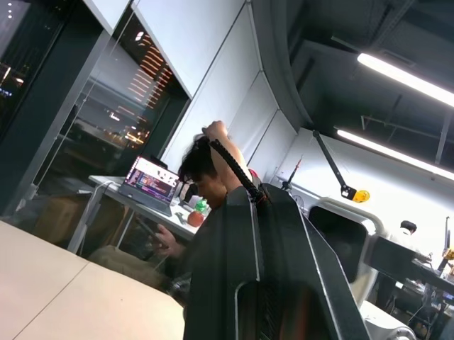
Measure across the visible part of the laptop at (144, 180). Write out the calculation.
True span ≈ 28.0 cm
Opposite edges: (127, 172), (173, 195)
Apparent span = √((173 − 127)² + (195 − 172)²) = 51 px
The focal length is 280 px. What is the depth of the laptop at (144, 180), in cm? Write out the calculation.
Depth = focal length × true span / apparent span = 280 × 28.0 / 51 = 153.7 cm
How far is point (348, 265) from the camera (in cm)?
15.6
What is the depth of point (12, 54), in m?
1.148
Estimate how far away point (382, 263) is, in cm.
15.4
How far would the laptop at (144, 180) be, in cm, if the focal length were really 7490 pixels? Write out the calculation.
Depth = focal length × true span / apparent span = 7490 × 28.0 / 51 = 4112.2 cm
